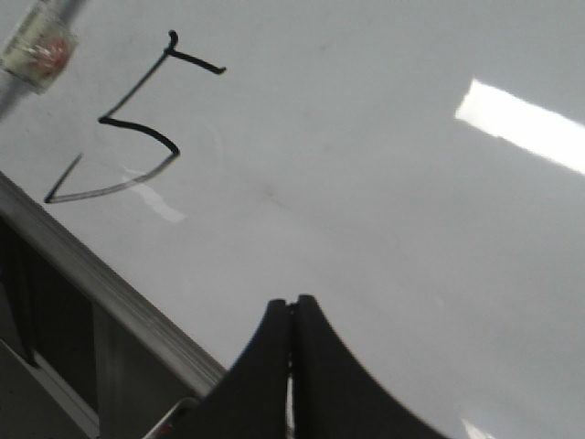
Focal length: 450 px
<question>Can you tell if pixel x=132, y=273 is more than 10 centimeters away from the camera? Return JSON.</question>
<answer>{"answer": true}</answer>
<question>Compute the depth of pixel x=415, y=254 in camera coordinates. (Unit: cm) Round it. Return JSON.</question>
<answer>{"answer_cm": 23}</answer>
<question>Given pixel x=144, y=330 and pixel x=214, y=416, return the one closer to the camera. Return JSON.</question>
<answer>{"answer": "pixel x=214, y=416"}</answer>
